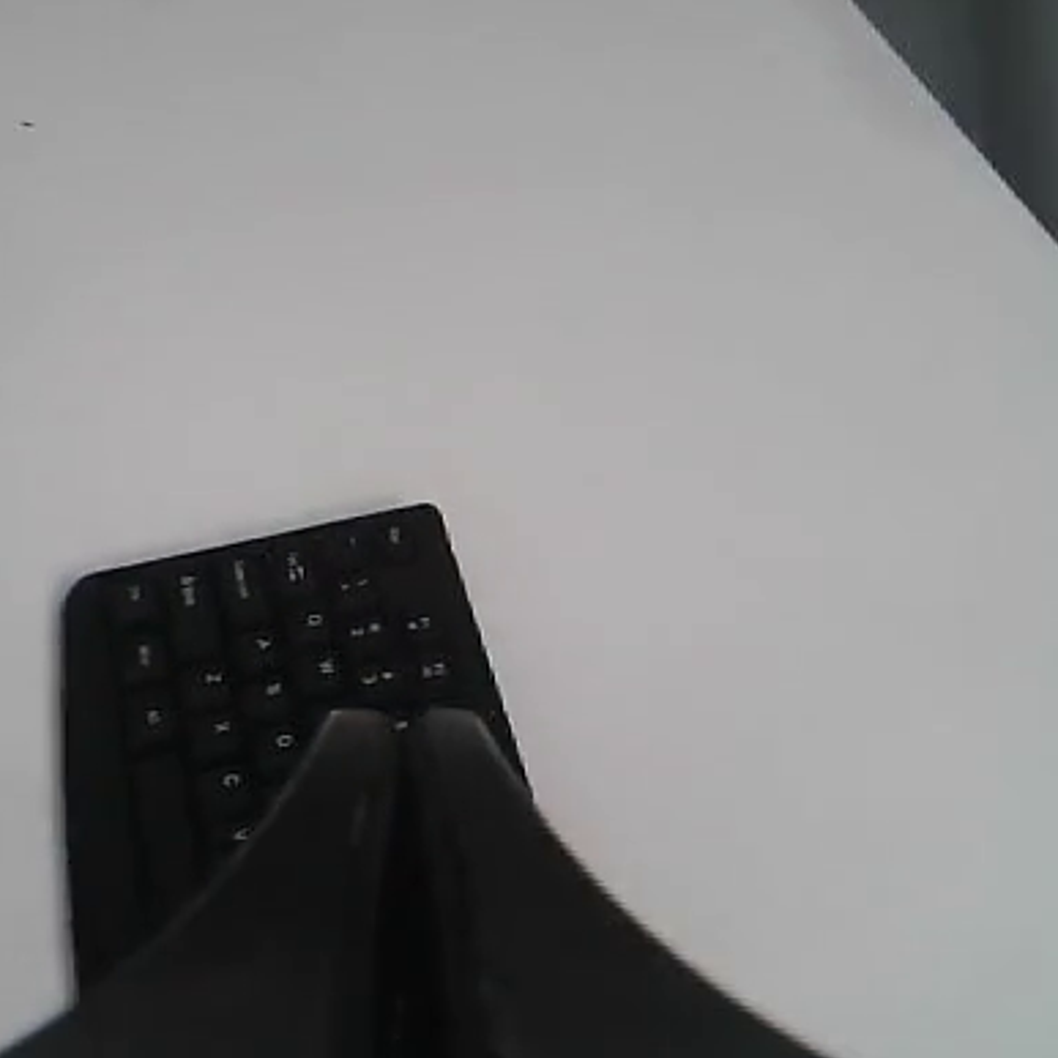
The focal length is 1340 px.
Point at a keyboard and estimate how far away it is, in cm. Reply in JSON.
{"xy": [206, 660], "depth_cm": 46.0}
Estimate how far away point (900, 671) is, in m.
0.48
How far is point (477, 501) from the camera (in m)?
0.53
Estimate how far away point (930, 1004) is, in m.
0.41
